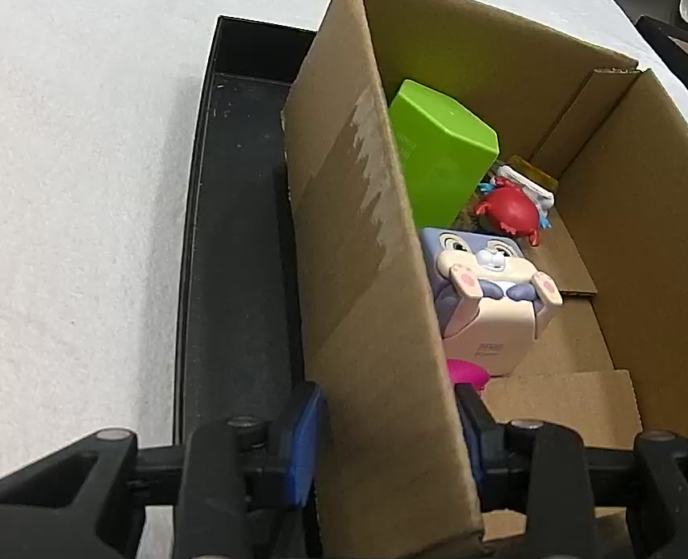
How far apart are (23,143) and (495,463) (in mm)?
248

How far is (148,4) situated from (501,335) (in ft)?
0.99

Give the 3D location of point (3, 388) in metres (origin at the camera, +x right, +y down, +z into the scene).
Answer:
(-0.118, 0.038, 0.183)

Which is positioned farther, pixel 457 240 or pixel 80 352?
pixel 457 240

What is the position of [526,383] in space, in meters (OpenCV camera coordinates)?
(0.071, 0.041, 0.228)

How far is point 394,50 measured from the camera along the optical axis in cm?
24.0

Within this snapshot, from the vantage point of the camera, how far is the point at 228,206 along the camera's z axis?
25.7 cm

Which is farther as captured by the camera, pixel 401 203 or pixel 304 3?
pixel 304 3

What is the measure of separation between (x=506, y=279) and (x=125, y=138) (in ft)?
0.61

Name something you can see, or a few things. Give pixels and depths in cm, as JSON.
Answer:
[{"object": "bunny cube", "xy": [487, 293], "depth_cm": 20.3}, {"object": "black tray", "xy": [231, 216], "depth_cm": 25.4}, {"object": "red toy", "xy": [506, 212], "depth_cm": 26.2}, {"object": "green block", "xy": [439, 146], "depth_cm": 22.5}, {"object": "cardboard box", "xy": [349, 231], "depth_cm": 16.5}]

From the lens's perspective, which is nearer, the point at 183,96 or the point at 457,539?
the point at 457,539

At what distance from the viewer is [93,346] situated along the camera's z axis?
20.4cm

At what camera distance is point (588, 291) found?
28.0cm

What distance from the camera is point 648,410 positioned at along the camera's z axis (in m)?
0.24

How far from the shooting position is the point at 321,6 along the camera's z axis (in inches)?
16.00

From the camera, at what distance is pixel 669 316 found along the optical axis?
0.23 meters

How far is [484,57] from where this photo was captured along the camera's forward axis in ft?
0.81

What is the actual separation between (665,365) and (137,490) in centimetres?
22.1
